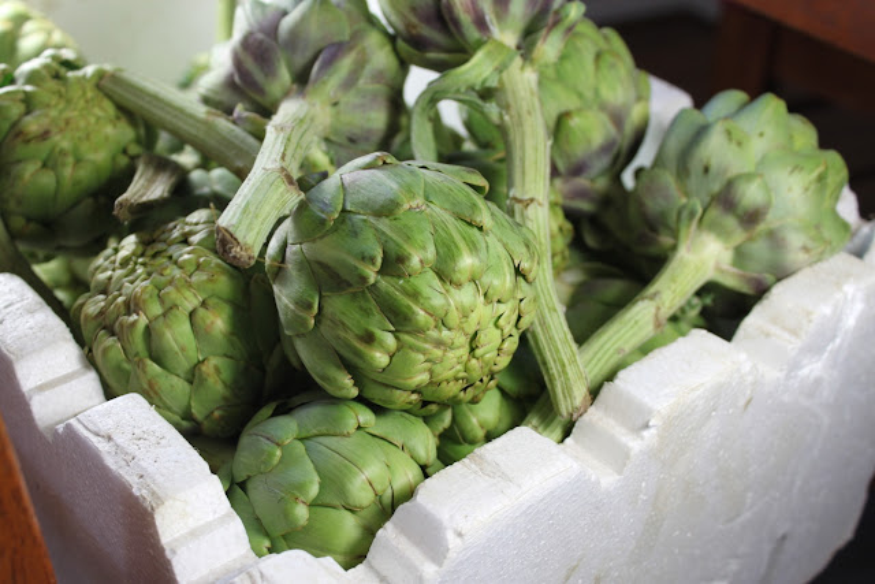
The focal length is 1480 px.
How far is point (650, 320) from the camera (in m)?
0.579
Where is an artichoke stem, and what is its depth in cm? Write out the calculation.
Pixel: (536, 220)
Edges: (514, 62), (572, 417)
Size in the image = √((572 − 514)² + (417 − 62)²) = 360 px
Real size ≈ 13.7 cm
Depth = focal length × real size ÷ size in the image = 1480 × 13.7 ÷ 360 = 56.3 cm
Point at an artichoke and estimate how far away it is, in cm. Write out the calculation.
Pixel: (723, 211)
Edges: (581, 348), (811, 126)
Size in the image = √((811 − 581)² + (348 − 126)²) = 320 px
Real size ≈ 13.0 cm
Depth = focal length × real size ÷ size in the image = 1480 × 13.0 ÷ 320 = 60.1 cm
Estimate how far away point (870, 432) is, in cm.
67.1
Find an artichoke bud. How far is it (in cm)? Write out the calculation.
Pixel: (404, 282)
Edges: (278, 230), (518, 337)
Size in the image = √((518 − 278)² + (337 − 230)²) = 263 px
Real size ≈ 9.0 cm
Depth = focal length × real size ÷ size in the image = 1480 × 9.0 ÷ 263 = 50.6 cm
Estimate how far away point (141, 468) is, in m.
0.490
